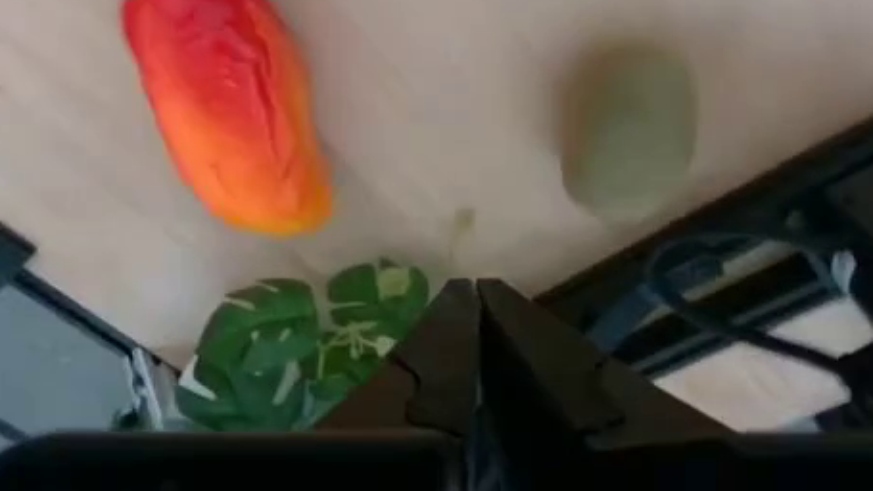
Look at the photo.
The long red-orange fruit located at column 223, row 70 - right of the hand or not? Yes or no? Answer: No
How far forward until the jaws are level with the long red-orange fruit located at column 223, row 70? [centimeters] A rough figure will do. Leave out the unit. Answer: 12
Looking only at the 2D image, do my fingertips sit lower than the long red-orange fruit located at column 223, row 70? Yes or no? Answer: Yes
